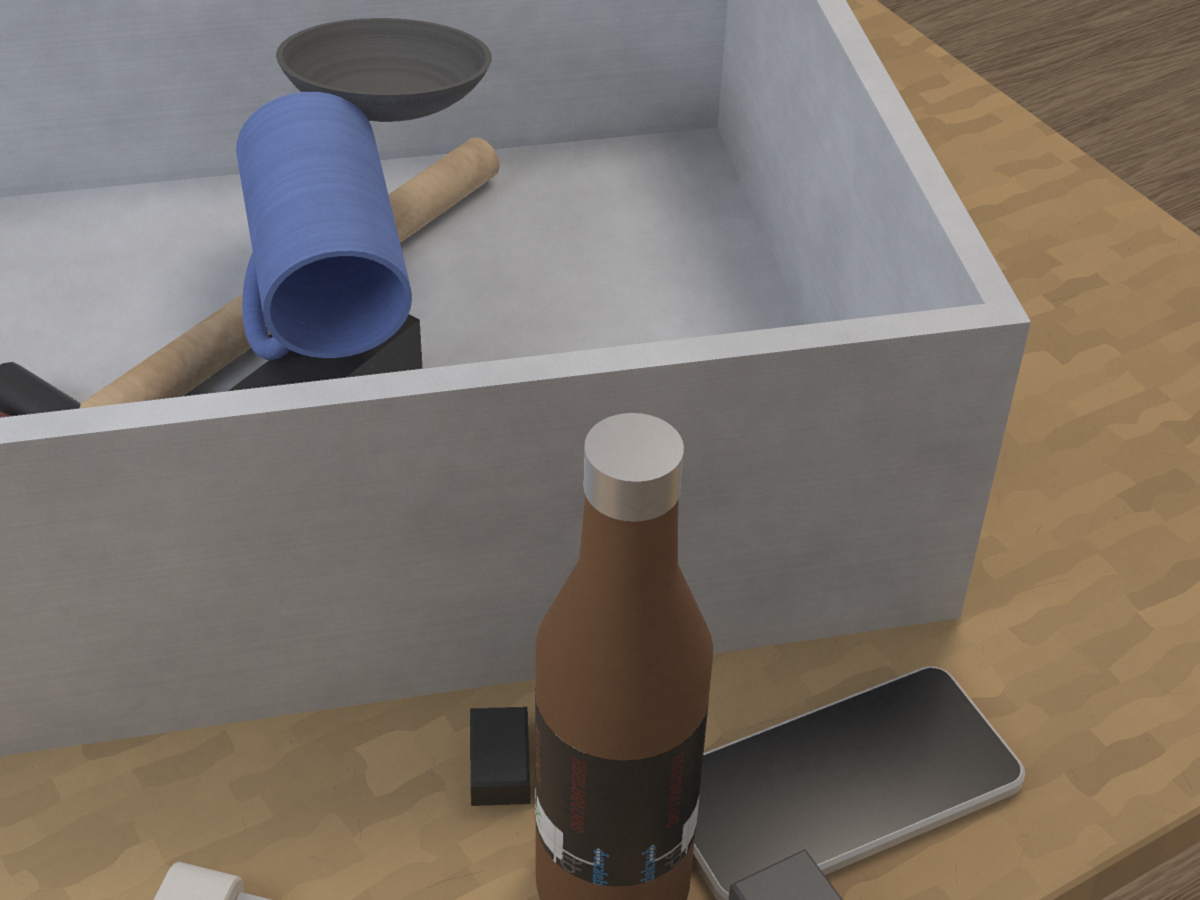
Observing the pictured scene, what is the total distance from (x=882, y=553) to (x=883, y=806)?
4.22 inches

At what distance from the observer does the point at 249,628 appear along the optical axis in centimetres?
73.3

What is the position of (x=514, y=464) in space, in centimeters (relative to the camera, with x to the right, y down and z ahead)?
(-3.2, 0.5, 70.1)

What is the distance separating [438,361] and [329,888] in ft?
1.006

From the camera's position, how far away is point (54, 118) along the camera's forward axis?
99.8 cm

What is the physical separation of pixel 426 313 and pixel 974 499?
32.4 centimetres

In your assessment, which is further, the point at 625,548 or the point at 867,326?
the point at 867,326

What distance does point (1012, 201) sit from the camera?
1.048 m

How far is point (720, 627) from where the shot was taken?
0.792 metres

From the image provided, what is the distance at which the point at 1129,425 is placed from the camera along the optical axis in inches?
36.04

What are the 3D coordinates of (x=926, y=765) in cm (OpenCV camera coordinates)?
(13.2, 12.8, 75.3)

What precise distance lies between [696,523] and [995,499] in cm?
19.8

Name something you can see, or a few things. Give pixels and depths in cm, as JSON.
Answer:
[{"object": "mug", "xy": [312, 217], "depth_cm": 80.2}, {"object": "bowl", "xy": [386, 65], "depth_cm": 94.2}]

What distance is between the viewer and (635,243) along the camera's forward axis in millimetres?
1007

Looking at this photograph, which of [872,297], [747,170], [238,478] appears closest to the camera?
[238,478]

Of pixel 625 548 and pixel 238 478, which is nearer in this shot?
pixel 625 548

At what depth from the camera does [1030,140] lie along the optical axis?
1.093 meters

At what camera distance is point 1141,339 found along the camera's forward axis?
3.160 feet
